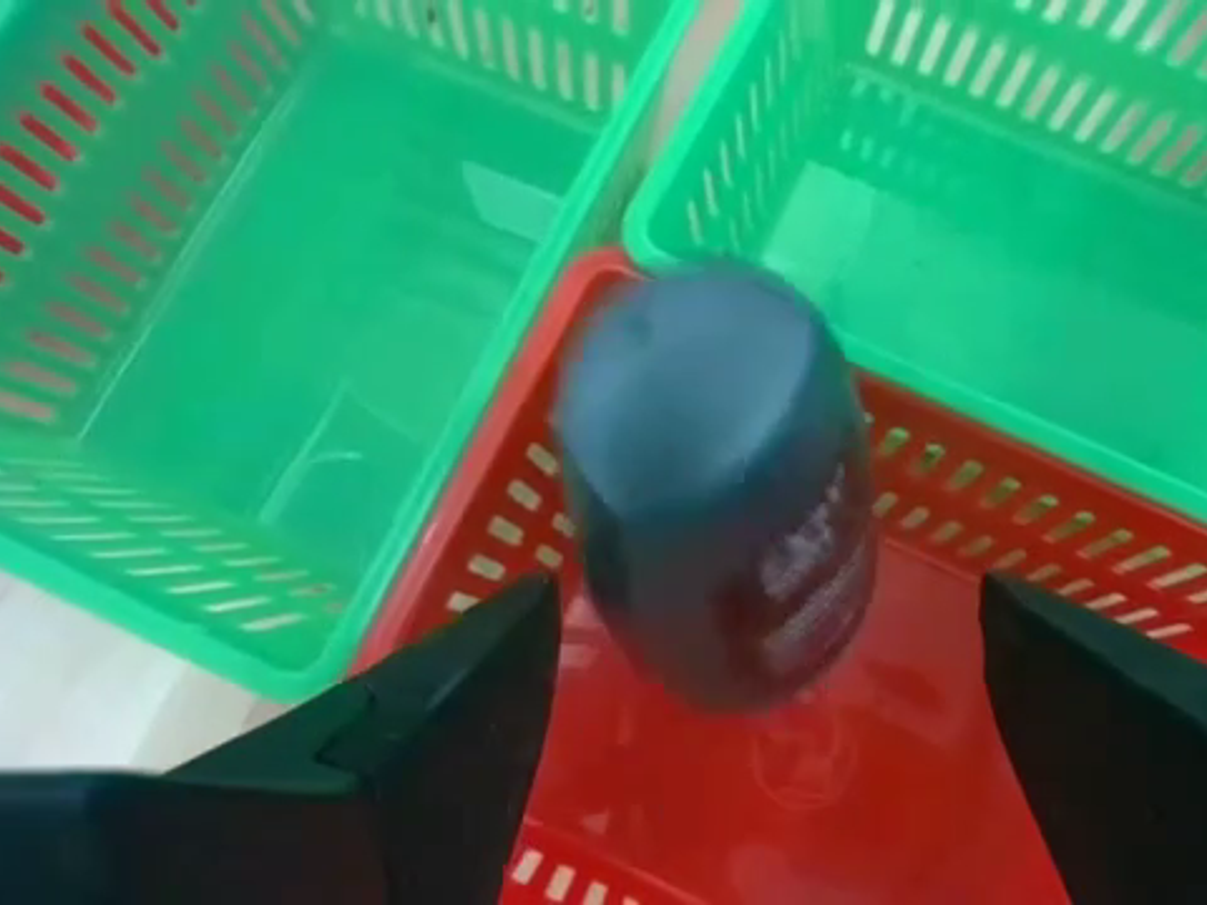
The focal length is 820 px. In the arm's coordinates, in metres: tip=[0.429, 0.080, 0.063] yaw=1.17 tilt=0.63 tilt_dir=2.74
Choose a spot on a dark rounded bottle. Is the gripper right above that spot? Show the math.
Dark rounded bottle: pixel (717, 478)
Where the gripper would land: (784, 602)
Error right in the image ~ -0.009 m
Error up in the image ~ 0.007 m
Image right, in the arm's axes = (cos(yaw), sin(yaw)) = (cos(1.17), sin(1.17)) = (0.390, 0.921)
Image up, in the arm's axes = (-sin(yaw), cos(yaw)) = (-0.921, 0.390)
Move = error right * image right + error up * image up = -0.009 * (0.390, 0.921) + 0.007 * (-0.921, 0.390) = (-0.010, -0.006) m
New position = tip + move = (0.429, 0.080) + (-0.010, -0.006) = (0.419, 0.074) m
Length of the move = sqrt((-0.010)**2 + (-0.006)**2) = 0.012 m
Lined up (within 0.02 m)? 0.012 < 0.02, so yes
